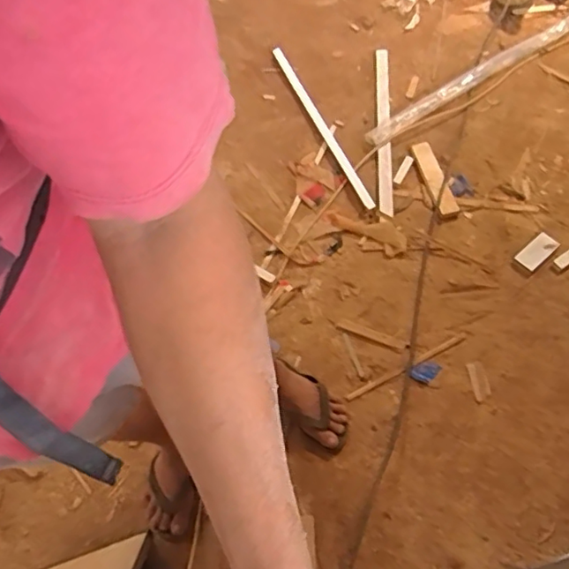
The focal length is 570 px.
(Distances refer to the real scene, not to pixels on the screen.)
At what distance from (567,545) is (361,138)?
1.020m

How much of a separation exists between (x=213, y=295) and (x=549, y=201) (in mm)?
1257

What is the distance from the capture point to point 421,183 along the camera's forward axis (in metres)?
1.372

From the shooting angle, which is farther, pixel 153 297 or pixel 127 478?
pixel 127 478

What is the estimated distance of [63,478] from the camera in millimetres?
1156

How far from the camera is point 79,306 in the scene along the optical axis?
1.547 ft

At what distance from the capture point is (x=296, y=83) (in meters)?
1.555

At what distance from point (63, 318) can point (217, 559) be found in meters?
0.737

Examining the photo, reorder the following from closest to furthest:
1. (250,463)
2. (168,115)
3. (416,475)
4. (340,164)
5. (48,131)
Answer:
(48,131), (168,115), (250,463), (416,475), (340,164)

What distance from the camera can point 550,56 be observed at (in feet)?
5.101

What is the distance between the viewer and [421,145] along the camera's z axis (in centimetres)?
142.7

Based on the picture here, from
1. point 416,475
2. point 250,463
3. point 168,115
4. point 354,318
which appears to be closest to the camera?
point 168,115

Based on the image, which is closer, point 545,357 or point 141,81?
point 141,81

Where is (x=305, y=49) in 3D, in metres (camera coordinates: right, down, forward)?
(0.063, -0.656, 1.636)

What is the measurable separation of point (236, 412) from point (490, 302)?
106.2cm

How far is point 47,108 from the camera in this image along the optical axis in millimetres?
208

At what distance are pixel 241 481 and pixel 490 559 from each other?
2.938 feet

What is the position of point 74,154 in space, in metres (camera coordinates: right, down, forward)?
(-0.080, -0.049, 0.227)

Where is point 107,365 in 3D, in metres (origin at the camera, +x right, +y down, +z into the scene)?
(-0.169, 0.079, 0.554)

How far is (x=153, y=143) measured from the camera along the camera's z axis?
9.40 inches

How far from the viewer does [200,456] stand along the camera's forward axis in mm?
284

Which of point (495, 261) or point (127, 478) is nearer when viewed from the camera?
point (127, 478)

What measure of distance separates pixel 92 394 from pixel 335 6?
1503 millimetres
